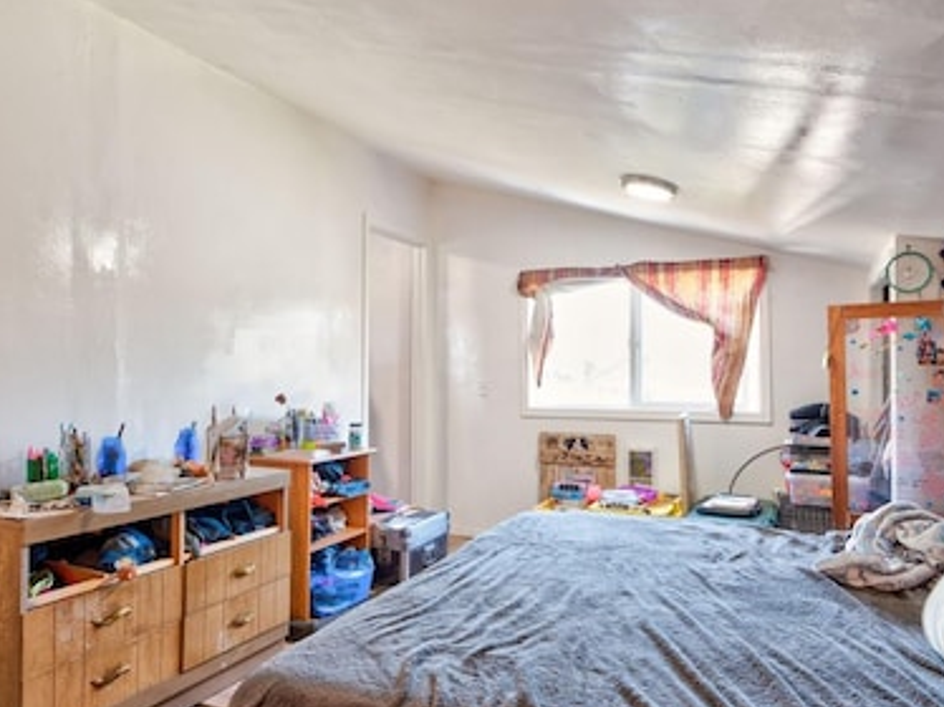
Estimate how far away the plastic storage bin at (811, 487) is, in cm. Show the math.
Edges: (785, 487), (832, 491)
Actual span: about 24.5 cm
Span in pixels = sqrt((832 - 785)^2 + (491 - 487)^2) = 47 px
Focal length: about 700 px
Depth = focal length * actual span / span in pixels = 700 * 24.5 / 47 = 364.9 cm
